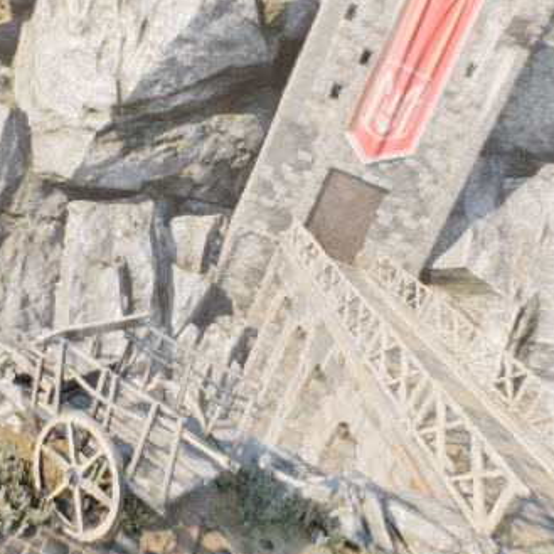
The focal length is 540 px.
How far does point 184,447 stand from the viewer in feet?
20.8

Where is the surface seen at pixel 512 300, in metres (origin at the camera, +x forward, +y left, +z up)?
(27.41, -10.40, -0.80)

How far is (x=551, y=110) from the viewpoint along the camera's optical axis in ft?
95.9

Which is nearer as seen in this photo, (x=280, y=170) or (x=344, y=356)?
(x=344, y=356)

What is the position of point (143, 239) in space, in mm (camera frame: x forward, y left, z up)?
(24027, 6132, 1725)

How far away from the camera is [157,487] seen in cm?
526

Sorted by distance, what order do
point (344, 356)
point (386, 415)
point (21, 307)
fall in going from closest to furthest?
point (386, 415) → point (344, 356) → point (21, 307)

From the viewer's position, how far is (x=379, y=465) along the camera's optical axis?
40.6ft

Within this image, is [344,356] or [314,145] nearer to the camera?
[344,356]

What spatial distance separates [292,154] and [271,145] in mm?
1022

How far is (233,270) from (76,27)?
13721 mm

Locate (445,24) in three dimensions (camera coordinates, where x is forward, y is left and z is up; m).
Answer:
(24.15, -7.27, 11.21)

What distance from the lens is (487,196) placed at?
2882 cm

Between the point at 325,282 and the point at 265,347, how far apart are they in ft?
14.9

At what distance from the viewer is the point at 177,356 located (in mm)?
24842

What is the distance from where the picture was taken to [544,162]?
29.2 meters

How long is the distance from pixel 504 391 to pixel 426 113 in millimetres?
12656

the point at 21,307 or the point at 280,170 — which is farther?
the point at 280,170

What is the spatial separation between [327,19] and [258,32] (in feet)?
10.4

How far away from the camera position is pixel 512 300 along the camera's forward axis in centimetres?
2741

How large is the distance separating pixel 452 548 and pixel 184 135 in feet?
66.0

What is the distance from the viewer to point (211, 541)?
6561 millimetres

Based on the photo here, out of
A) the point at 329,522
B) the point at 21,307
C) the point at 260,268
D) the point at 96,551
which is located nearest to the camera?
the point at 96,551
